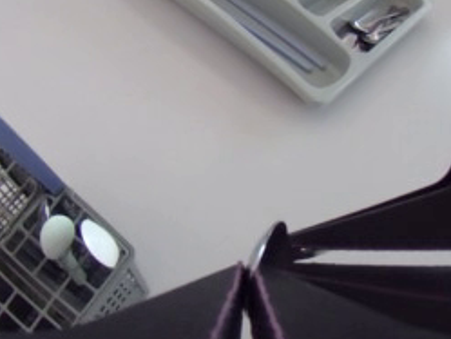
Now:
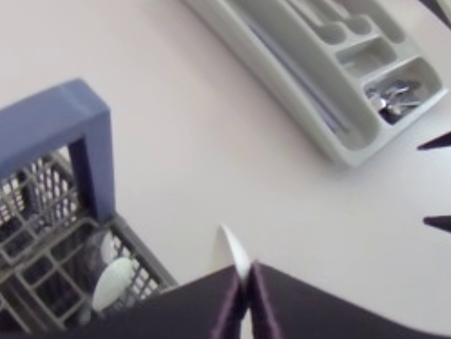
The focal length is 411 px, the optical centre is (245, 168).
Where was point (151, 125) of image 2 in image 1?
[132, 106]
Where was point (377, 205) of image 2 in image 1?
[361, 135]
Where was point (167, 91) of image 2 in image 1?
[143, 72]
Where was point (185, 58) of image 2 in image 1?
[157, 38]
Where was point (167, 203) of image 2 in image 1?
[152, 171]
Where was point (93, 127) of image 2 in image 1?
out of view
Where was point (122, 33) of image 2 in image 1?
[98, 31]
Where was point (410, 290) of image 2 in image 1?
hidden
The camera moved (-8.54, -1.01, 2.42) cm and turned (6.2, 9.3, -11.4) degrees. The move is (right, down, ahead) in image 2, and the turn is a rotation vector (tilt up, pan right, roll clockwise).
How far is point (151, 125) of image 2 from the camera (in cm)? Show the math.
Match in image 1: (132, 106)
Lens distortion: small
Without the rotation = (132, 106) rotated by (-6.2, -9.3, 11.4) degrees = (70, 120)
Shift in x = 70 − 151 = -81 px
Pixels from centre = 70 − 245 = -175 px
Depth = (focal length × move right − pixels from centre × move ahead) / shift = (411 × (-8.54) − (-175) × 2.42) / (-81) = (-3509.94 − (-423.5)) / (-81) = -3086.44 / (-81) = 38.1 cm
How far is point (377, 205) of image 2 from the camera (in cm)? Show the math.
Match in image 1: (361, 135)
Lens distortion: too large to triangulate
Depth by eye ≈ 41.9 cm
